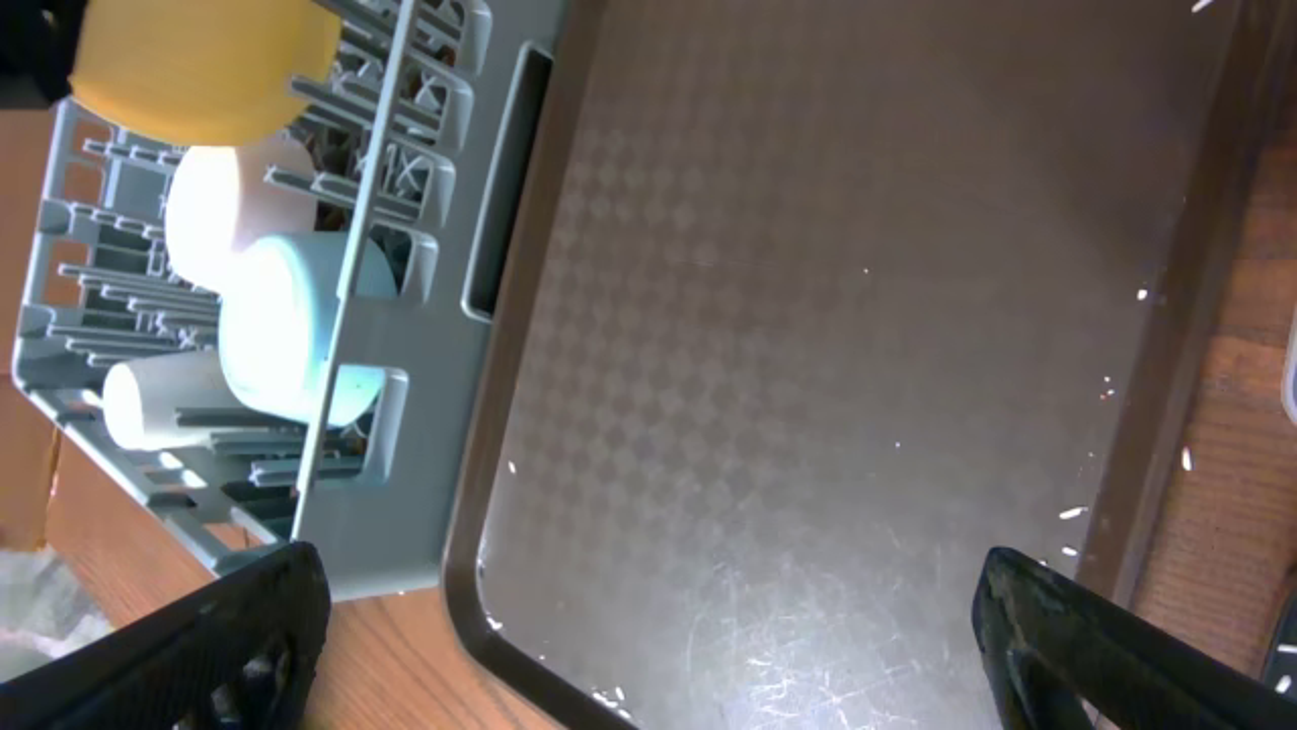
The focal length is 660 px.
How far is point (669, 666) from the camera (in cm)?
30.3
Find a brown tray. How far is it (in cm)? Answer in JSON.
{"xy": [876, 232], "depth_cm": 26.7}
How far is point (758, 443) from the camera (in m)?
0.288
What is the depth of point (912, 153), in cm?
26.1
